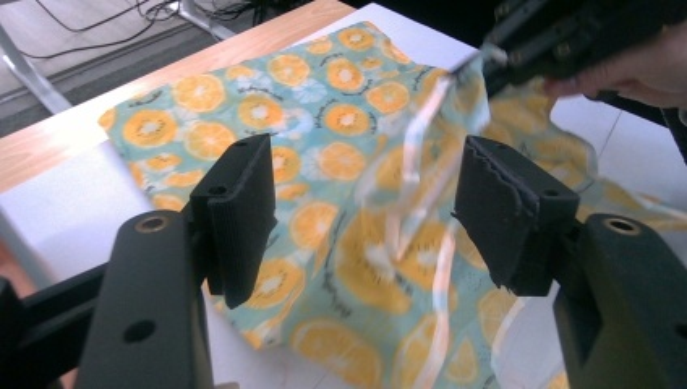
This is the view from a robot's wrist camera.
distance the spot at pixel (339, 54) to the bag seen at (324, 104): 94 mm.
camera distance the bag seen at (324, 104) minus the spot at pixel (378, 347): 179 mm.
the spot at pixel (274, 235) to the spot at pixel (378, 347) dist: 123 mm.
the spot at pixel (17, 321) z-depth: 65 mm.
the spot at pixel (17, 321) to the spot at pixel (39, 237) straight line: 282 mm.
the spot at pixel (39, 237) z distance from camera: 279 mm.
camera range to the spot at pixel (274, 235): 292 mm.
